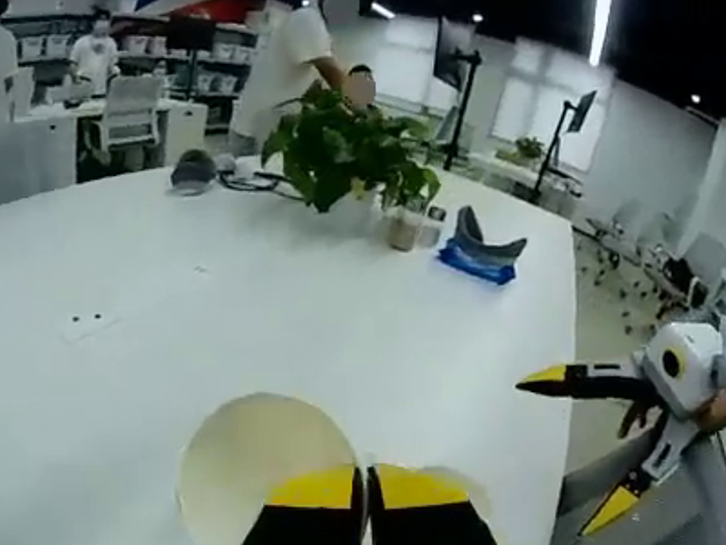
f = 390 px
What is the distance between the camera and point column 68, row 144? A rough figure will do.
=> Approximately 6 ft
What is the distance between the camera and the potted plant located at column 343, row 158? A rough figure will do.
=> Approximately 2 ft
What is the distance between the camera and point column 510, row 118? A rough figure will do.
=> Approximately 17 ft
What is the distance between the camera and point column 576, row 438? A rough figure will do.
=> Approximately 5 ft
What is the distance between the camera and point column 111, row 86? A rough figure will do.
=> Approximately 7 ft
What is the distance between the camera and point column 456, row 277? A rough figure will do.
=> Approximately 3 ft
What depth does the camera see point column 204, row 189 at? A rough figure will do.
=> Approximately 3 ft
